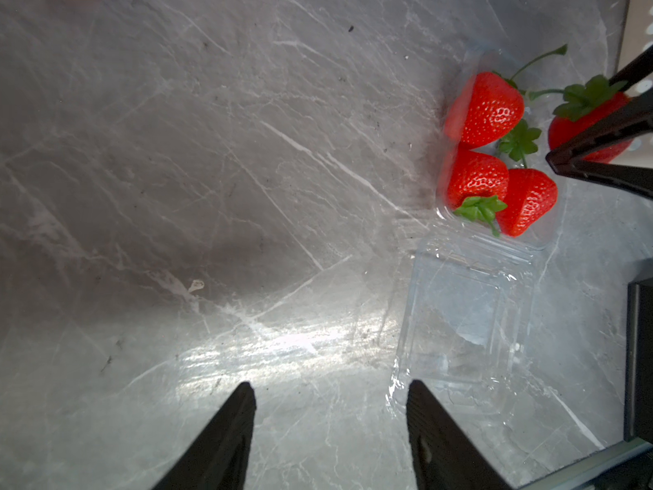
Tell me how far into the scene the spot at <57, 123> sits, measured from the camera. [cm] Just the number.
12.8
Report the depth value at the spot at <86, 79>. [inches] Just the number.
5.1
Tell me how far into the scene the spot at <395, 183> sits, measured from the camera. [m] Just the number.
0.180
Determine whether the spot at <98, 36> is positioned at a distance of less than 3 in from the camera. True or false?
False.
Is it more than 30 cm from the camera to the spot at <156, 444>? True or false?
False.
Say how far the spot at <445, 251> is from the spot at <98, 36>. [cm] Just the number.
22.4
